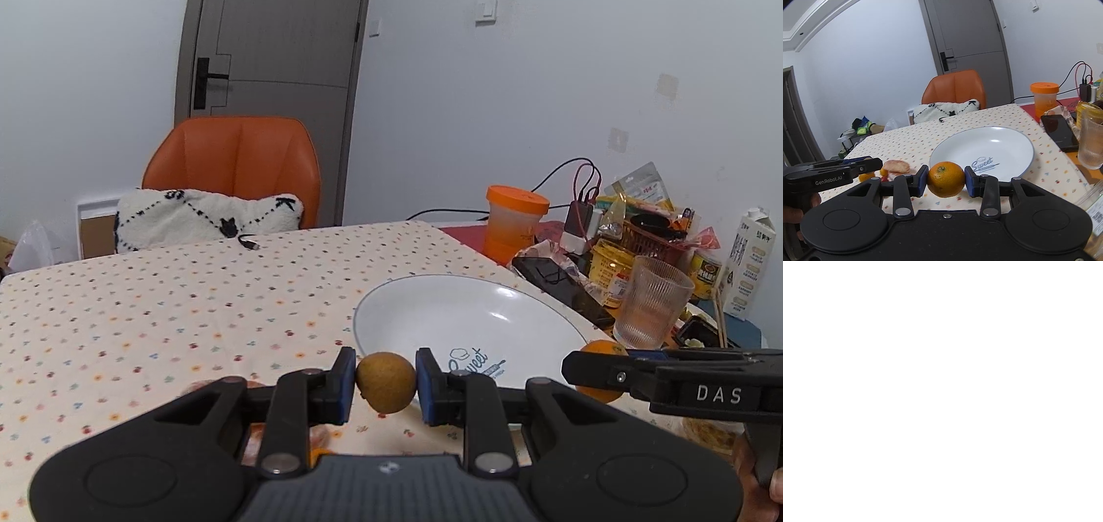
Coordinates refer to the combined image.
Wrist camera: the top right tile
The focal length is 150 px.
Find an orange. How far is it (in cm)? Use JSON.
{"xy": [945, 179], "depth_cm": 11.9}
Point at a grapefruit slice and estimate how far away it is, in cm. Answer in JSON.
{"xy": [896, 166], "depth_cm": 31.9}
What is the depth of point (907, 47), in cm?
156.1
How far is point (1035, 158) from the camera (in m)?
0.27
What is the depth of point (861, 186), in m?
0.07
